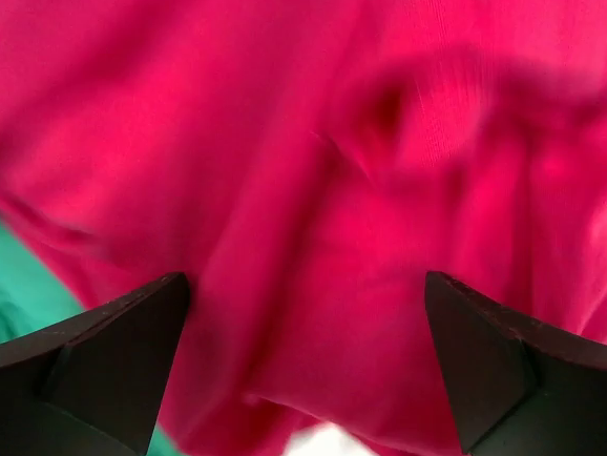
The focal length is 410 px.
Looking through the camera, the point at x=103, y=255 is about 150mm away.
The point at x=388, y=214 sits 132mm from the camera.
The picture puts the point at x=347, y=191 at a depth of 134mm.
